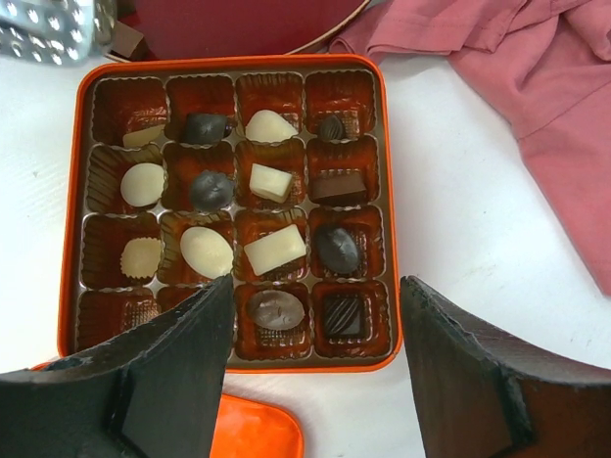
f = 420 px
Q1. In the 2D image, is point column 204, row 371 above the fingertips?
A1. no

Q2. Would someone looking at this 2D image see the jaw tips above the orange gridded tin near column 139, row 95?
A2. no

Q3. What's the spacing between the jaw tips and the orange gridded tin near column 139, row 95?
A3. about 19.9 cm

